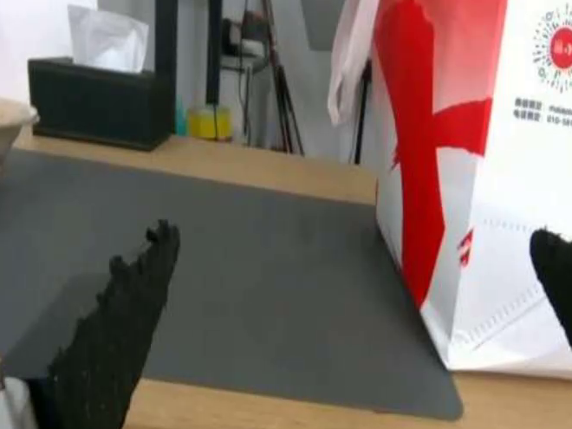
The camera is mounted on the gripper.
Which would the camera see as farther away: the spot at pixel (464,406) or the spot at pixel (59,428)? the spot at pixel (464,406)
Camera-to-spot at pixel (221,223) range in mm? ~558 mm
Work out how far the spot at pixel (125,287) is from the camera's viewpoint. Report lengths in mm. ~104 mm
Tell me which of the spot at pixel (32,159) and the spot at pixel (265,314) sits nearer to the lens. the spot at pixel (265,314)
